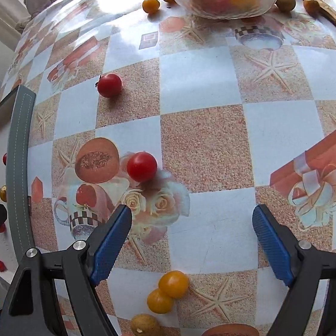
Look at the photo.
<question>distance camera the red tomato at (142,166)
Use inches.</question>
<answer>5 inches</answer>
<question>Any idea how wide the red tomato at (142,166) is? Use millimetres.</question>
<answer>22 millimetres</answer>
